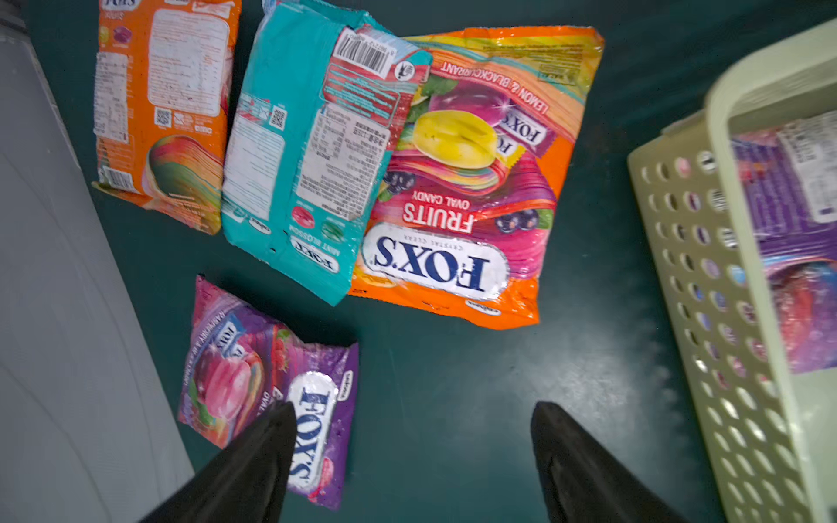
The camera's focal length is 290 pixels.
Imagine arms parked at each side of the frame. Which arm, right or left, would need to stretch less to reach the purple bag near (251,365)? left
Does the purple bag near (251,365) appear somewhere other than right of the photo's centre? yes
